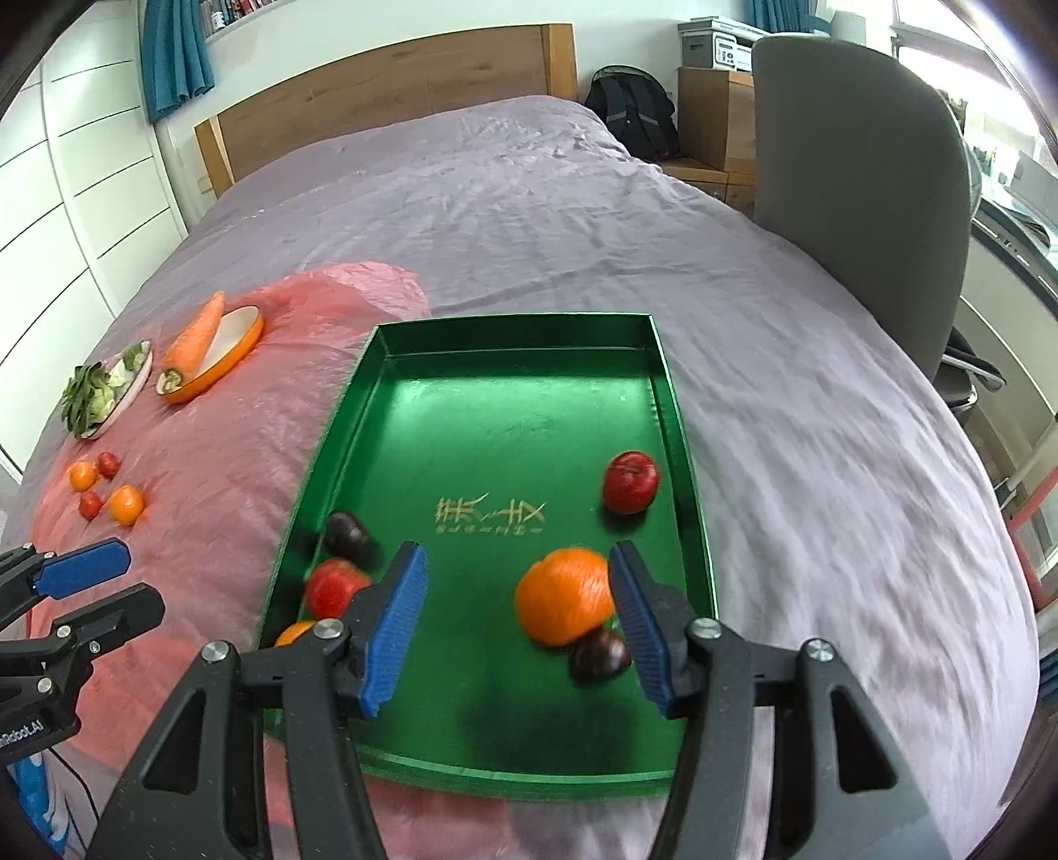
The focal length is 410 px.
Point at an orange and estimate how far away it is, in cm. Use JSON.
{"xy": [563, 599], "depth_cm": 15.6}
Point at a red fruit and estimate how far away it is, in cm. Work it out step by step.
Pixel: (629, 481)
Edges: (627, 515), (635, 451)
Span in pixels = sqrt((635 - 627)**2 + (515 - 451)**2) = 64 px
Real span ~ 3.4 cm
Depth = focal length * real span / span in pixels = 410 * 3.4 / 64 = 21.8 cm
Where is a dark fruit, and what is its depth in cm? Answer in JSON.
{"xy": [600, 655], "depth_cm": 15.2}
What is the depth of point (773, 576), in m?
0.174
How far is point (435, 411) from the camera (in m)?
0.282
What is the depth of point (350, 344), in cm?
33.5
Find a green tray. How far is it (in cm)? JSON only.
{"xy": [471, 437], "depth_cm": 26.4}
